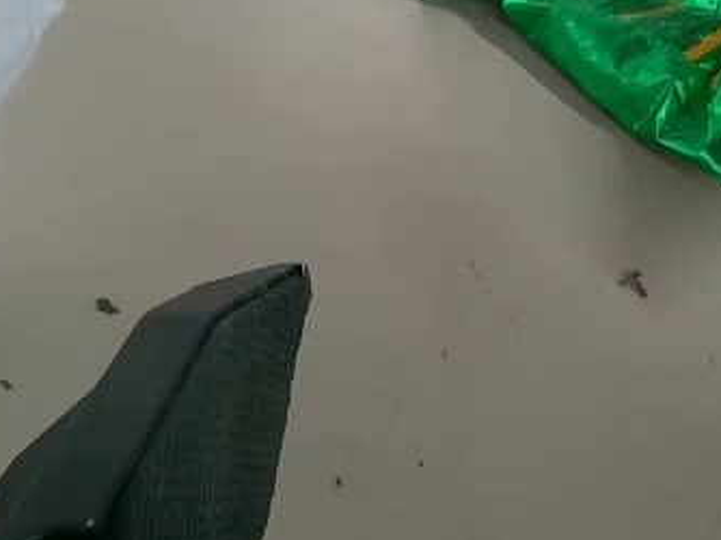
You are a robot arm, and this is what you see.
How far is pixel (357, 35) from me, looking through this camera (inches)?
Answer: 9.0in
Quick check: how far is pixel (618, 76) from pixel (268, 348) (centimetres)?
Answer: 15.2cm
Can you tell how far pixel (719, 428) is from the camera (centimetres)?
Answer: 14.4cm
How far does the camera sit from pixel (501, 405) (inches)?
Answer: 5.8in
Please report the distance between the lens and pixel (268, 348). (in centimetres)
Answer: 9.1cm
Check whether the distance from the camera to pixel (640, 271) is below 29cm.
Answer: yes
